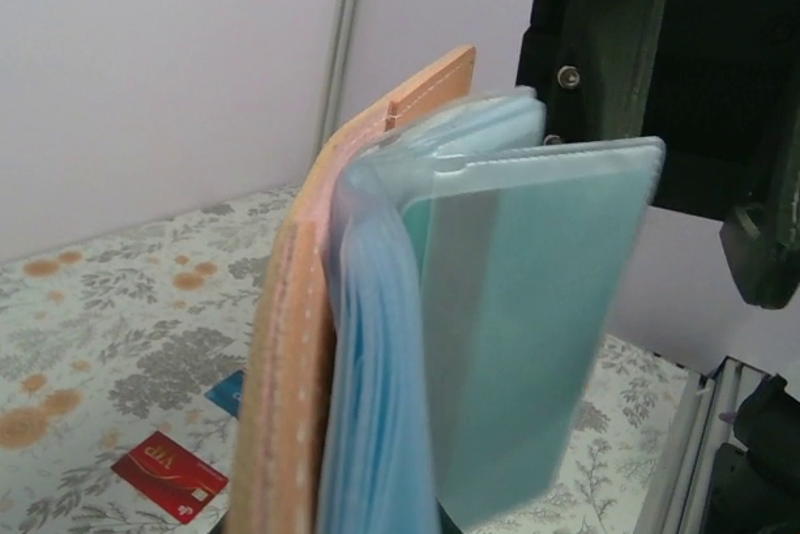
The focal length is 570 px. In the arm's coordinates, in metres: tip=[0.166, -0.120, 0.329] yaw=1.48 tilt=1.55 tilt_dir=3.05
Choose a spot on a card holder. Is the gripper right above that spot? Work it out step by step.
Card holder: at (287, 355)
Spot straight below the gripper: (338, 440)
Offset right in the picture ≈ -0.011 m
Offset up in the picture ≈ -0.017 m, after correcting for the viewing angle (in raw pixels, the point is above the landing spot)
Picture right, in the arm's axes = (cos(yaw), sin(yaw)) = (cos(1.48), sin(1.48)) = (0.091, 0.996)
Picture up, in the arm's axes = (-sin(yaw), cos(yaw)) = (-0.996, 0.091)
Move = offset right × picture right + offset up × picture up = -0.011 × (0.091, 0.996) + (-0.017) × (-0.996, 0.091) = (0.016, -0.013) m
New position = tip + move = (0.166, -0.120) + (0.016, -0.013) = (0.182, -0.133) m
Length of the move = √(0.016² + (-0.013)²) = 0.021 m
Lined up (within 0.02 m)? 0.021 ≥ 0.02, so no
